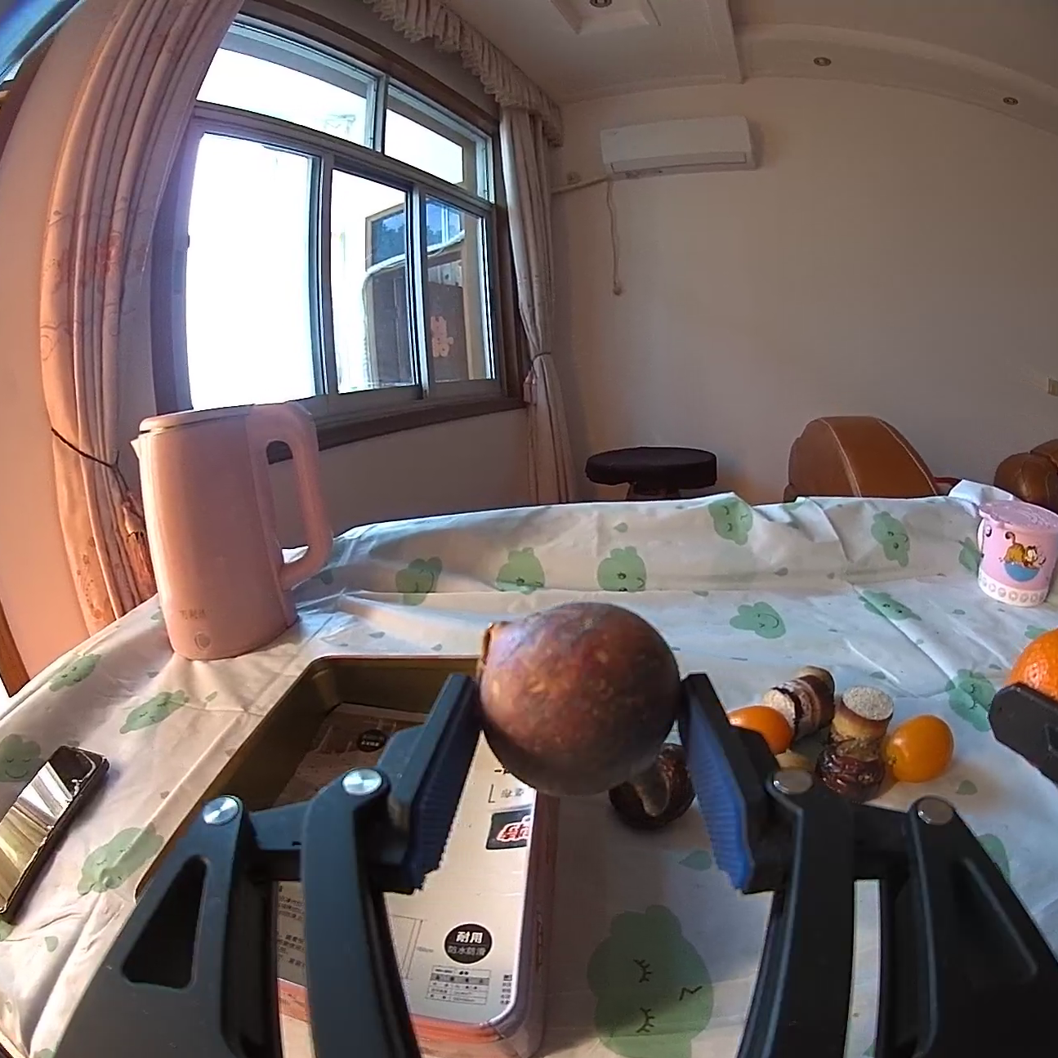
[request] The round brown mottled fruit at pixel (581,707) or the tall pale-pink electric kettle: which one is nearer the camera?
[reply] round brown mottled fruit
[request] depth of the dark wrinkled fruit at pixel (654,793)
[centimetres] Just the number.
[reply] 12.4
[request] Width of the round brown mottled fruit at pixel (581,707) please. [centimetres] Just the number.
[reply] 4.5
